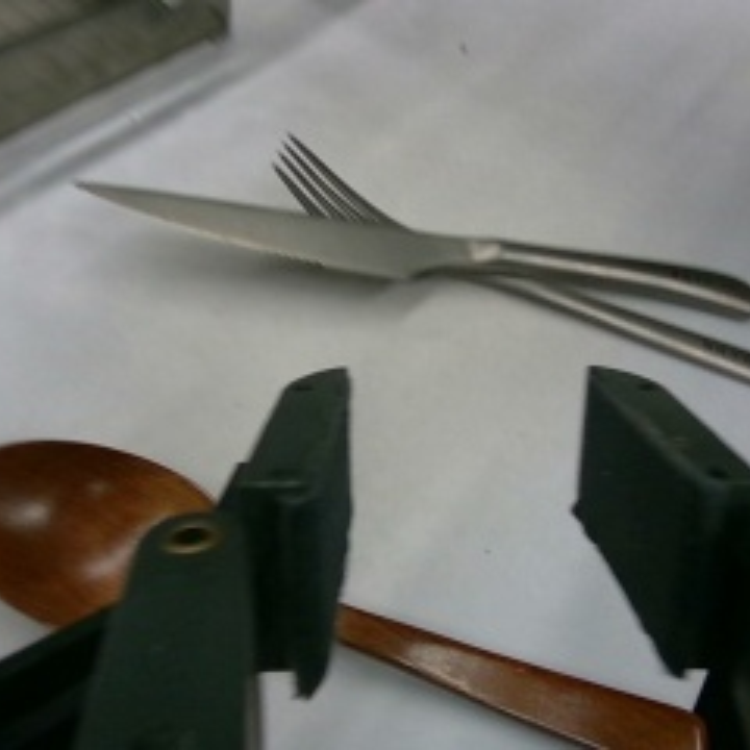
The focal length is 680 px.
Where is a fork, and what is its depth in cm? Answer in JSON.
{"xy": [326, 195], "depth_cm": 22.4}
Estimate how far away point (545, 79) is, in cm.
30.2
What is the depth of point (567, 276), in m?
0.232
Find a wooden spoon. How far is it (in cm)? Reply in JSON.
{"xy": [54, 504], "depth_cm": 14.6}
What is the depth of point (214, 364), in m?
0.194
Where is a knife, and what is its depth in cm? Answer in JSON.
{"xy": [360, 248], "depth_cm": 20.8}
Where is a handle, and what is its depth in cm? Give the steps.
Location: (585, 710)
Endpoints: (511, 713), (527, 662)
Size in pixels = √((527 - 511)² + (713 - 662)²) = 53 px
Real size ≈ 1.2 cm
Distance from the camera = focal length · real size / size in pixels = 680 · 1.2 / 53 = 15.4 cm
